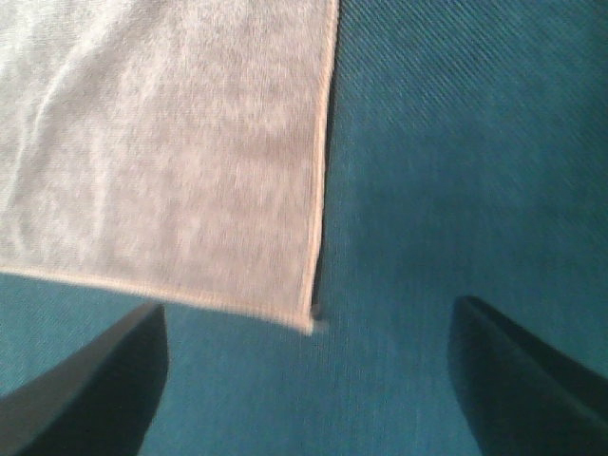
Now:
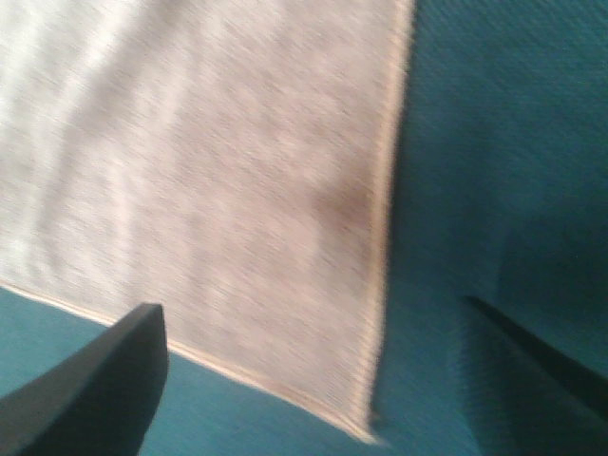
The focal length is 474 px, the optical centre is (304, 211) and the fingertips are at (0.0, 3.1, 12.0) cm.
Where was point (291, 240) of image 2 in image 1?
[251, 179]
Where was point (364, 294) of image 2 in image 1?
[309, 214]
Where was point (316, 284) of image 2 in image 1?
[271, 212]
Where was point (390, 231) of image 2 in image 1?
[328, 162]
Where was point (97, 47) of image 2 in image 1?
[89, 40]
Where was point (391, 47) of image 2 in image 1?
[328, 29]
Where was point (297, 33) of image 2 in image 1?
[259, 22]
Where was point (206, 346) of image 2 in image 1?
[175, 281]
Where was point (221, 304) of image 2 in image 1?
[189, 243]
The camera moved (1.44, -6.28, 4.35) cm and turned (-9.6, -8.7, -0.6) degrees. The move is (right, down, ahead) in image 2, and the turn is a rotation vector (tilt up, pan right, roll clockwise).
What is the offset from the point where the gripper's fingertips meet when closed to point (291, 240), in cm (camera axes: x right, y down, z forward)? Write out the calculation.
In image 1: (251, 179)
Lens distortion: small
Without the rotation = (251, 179) rotated by (9.6, 8.7, 0.6) degrees = (324, 98)
Disparity in y = 98 − 240 = -142 px
Pixels from centre = 98 − 211 = -113 px
Depth = (focal length × move down − pixels from centre × move ahead) / disparity = (474 × (-6.28) − (-113) × 4.35) / (-142) = (-2976.72 − (-491.55)) / (-142) = -2485.17 / (-142) = 17.5 cm
Right of the camera = (x − centre x) × depth / focal length = (291 − 304) × 17.5 / 474 = -0.5 cm
Down from the camera = (y − centre y) × depth / focal length = (240 − 211) × 17.5 / 474 = 1.1 cm
From the fingertips = (right, down, depth) − fingertips = (-0.5, 1.1, 17.5) − (0.0, 3.1, 12.0) = (-0.5, -2.0, 5.5) cm
Between the fingers? no
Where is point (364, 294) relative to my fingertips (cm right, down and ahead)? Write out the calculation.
In image 1: (309, 214)
Lens distortion: small
Without the rotation = (309, 214) rotated by (9.6, 8.7, 0.6) degrees = (383, 134)
Disparity in y = 134 − 294 = -160 px
Pixels from centre = 134 − 211 = -77 px
Depth = (focal length × move down − pixels from centre × move ahead) / disparity = (474 × (-6.28) − (-77) × 4.35) / (-160) = (-2976.72 − (-334.95)) / (-160) = -2641.77 / (-160) = 16.5 cm
Right of the camera = (x − centre x) × depth / focal length = (364 − 304) × 16.5 / 474 = 2.1 cm
Down from the camera = (y − centre y) × depth / focal length = (294 − 211) × 16.5 / 474 = 2.9 cm
From the fingertips = (right, down, depth) − fingertips = (2.1, 2.9, 16.5) − (0.0, 3.1, 12.0) = (2.1, -0.2, 4.5) cm
Between the fingers? no
